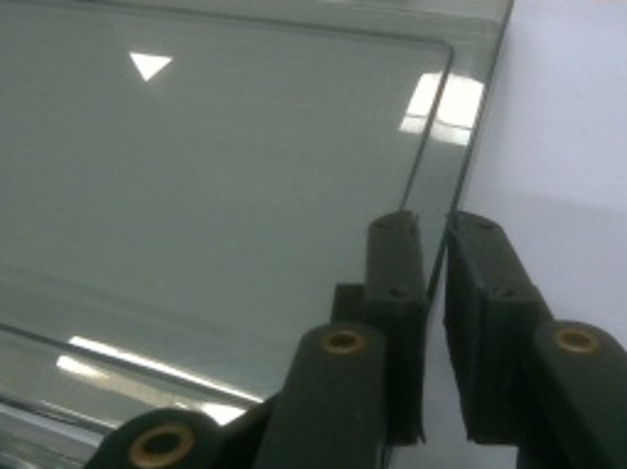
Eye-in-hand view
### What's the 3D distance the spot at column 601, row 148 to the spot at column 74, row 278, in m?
Best guess: 0.147 meters.

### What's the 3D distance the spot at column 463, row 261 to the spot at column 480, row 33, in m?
Best guess: 0.095 meters.

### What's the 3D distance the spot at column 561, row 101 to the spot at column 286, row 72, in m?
Best guess: 0.083 meters.

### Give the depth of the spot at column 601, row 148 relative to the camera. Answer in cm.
Close to 12.9 centimeters.

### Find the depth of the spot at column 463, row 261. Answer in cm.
8.2 centimeters or so.

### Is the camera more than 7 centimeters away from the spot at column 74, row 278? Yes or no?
Yes

